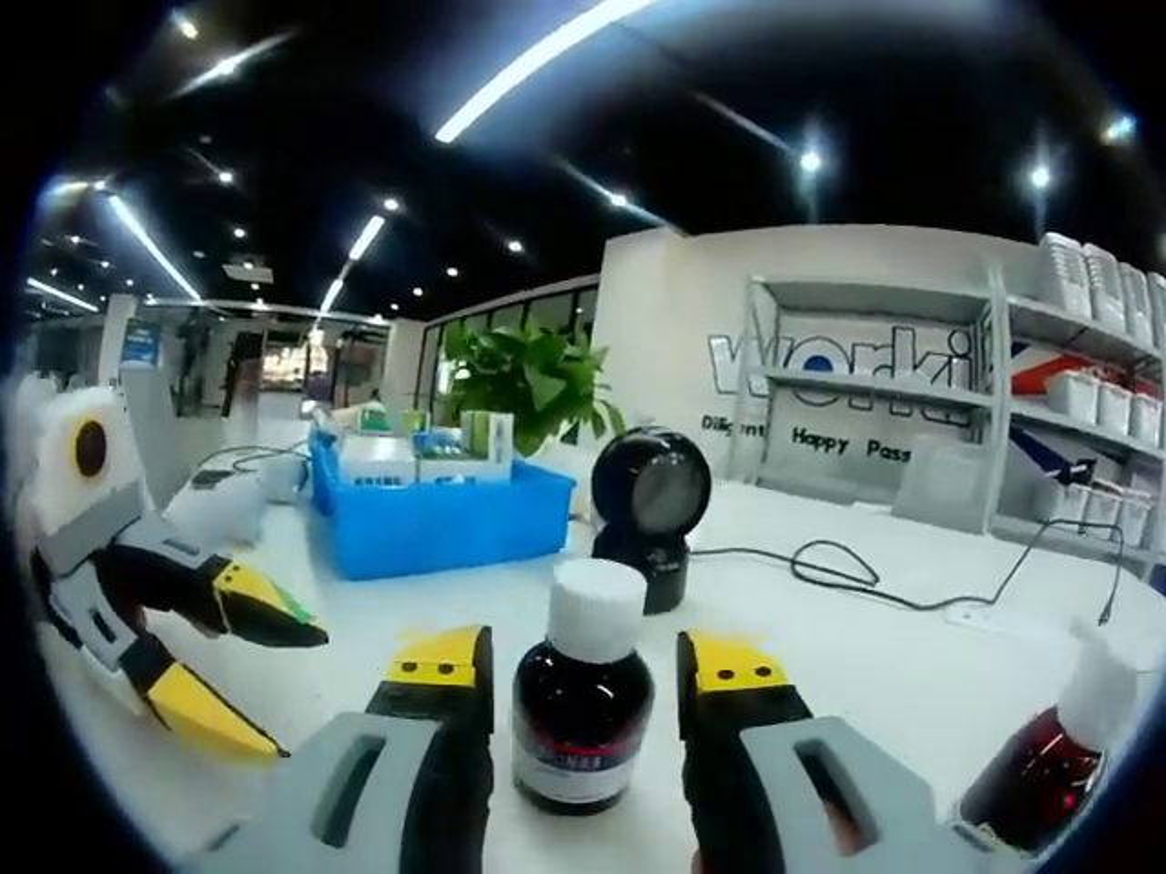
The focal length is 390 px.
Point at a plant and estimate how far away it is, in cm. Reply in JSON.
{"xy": [536, 374], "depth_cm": 59.3}
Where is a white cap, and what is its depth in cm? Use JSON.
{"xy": [596, 592], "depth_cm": 9.9}
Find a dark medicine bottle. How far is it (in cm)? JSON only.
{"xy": [585, 691], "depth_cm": 9.3}
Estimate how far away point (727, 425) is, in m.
2.678
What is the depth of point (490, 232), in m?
3.669
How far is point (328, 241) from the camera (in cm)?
345.0
